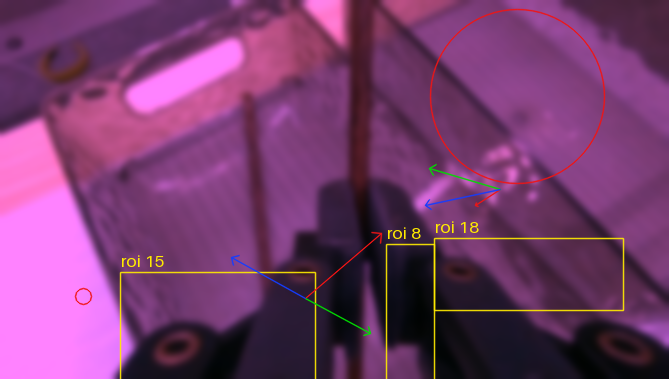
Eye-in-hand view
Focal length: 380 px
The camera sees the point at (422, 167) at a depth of twenty centimetres.
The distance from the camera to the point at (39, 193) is twenty-seven centimetres.
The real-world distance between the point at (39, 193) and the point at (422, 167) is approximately twenty-seven centimetres.
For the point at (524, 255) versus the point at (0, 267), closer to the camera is the point at (524, 255).
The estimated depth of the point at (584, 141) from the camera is twenty-six centimetres.
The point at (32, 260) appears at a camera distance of twenty-four centimetres.
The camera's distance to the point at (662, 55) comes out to twenty-four centimetres.
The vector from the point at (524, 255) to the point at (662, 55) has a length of nineteen centimetres.
